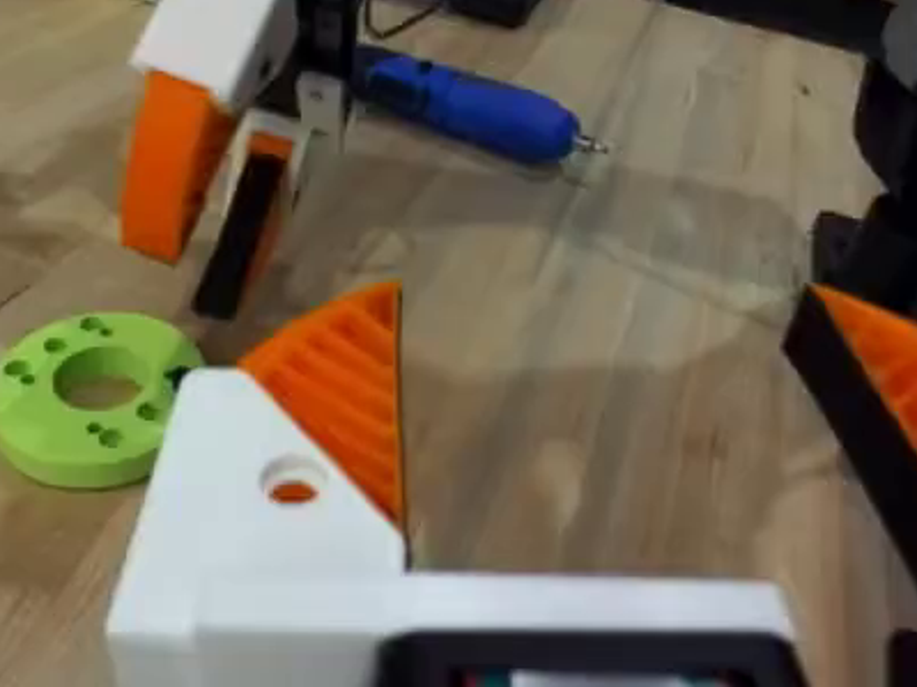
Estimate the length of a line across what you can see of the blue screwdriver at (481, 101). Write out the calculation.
Real size ≈ 4.6 cm
Edge pixels: (468, 142), (489, 79)
Apparent size = √((489 - 468)² + (142 - 79)²) = 66 px
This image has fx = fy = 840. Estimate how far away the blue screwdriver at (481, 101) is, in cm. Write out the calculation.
Distance = focal length × real size / apparent size = 840 × 4.6 / 66 = 58.5 cm
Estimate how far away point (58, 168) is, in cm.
50.6
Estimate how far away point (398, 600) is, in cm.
12.3
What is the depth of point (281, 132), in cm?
35.2
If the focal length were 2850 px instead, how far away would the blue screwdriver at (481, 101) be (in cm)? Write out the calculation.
Distance = focal length × real size / apparent size = 2850 × 4.6 / 66 = 198.6 cm
